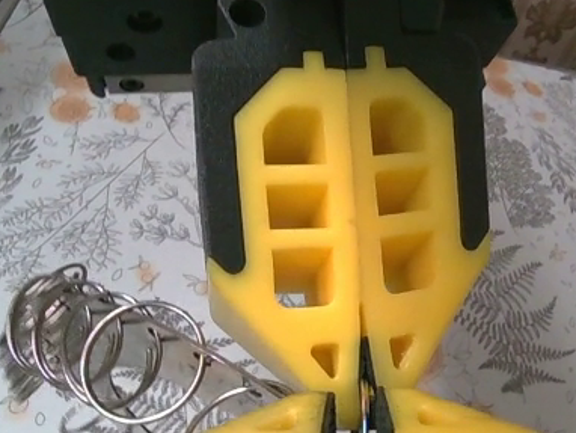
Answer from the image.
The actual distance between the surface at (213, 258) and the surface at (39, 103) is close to 40 cm.
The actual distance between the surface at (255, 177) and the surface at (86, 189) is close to 33 cm.
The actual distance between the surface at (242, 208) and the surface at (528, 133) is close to 51 cm.
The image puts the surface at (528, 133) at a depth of 54 cm.
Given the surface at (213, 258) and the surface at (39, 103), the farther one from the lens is the surface at (39, 103).
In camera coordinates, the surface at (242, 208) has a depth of 10 cm.
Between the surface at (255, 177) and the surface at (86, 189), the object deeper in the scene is the surface at (86, 189).
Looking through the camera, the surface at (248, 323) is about 10 cm away.
